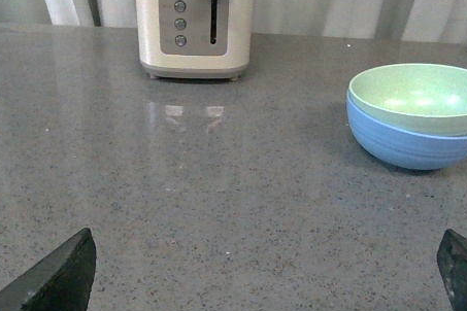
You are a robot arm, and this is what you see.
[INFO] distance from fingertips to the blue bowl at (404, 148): 317mm
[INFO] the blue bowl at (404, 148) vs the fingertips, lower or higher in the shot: higher
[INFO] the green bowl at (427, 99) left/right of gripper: right
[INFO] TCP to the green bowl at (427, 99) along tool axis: 351mm
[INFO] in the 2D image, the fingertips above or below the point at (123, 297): above
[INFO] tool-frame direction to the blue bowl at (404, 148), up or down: down
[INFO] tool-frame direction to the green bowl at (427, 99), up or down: down
